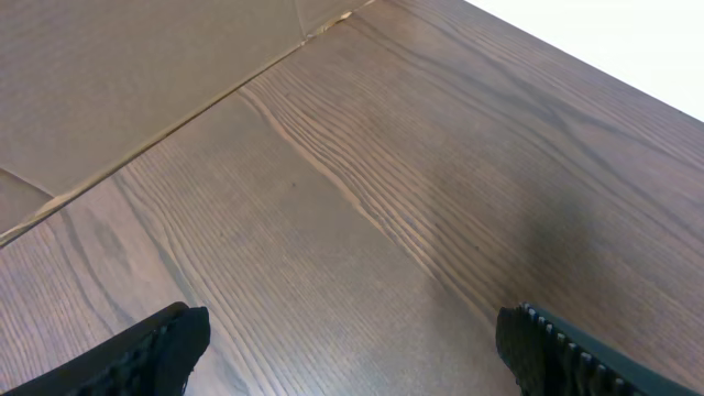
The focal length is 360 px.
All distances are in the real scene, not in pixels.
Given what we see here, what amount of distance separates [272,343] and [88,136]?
31.4 cm

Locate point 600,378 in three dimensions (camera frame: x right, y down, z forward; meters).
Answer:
(0.043, 0.031, 0.062)

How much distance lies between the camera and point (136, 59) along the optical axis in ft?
1.262

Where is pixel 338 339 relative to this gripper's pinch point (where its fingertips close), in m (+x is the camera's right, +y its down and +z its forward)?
(-0.014, 0.096, 0.234)

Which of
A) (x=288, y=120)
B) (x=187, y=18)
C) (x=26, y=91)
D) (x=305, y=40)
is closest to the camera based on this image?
(x=26, y=91)

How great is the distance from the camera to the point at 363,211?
15.30 inches

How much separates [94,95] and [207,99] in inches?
5.17

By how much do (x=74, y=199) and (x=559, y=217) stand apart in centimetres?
56.1

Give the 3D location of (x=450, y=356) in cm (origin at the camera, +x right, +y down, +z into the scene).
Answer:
(8.5, 13.9, 31.4)

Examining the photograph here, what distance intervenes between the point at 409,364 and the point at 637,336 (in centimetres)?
19.9

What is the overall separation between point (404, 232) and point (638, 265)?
0.223 m

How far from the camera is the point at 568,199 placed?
0.373m

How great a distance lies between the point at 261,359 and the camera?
32.8 cm

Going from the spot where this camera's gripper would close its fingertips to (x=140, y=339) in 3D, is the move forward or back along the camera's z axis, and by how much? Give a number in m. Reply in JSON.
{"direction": "back", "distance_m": 0.023}

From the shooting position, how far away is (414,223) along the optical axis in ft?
1.234

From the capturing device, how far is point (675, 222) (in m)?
0.351

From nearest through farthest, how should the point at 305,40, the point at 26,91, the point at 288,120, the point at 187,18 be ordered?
1. the point at 26,91
2. the point at 187,18
3. the point at 288,120
4. the point at 305,40

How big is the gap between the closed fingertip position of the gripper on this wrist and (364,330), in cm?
25.2

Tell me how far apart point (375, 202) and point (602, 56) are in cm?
34.8

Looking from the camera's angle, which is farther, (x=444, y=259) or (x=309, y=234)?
(x=309, y=234)

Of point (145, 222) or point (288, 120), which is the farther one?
point (288, 120)

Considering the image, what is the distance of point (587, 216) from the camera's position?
0.362 meters

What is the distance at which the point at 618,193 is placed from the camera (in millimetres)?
371

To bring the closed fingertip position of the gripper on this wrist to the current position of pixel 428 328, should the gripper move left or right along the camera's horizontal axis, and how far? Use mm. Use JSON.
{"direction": "right", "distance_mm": 69}

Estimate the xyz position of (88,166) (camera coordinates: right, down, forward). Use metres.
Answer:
(-0.321, -0.040, 0.427)

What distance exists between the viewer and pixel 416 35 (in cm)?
51.3

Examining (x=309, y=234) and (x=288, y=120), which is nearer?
(x=309, y=234)
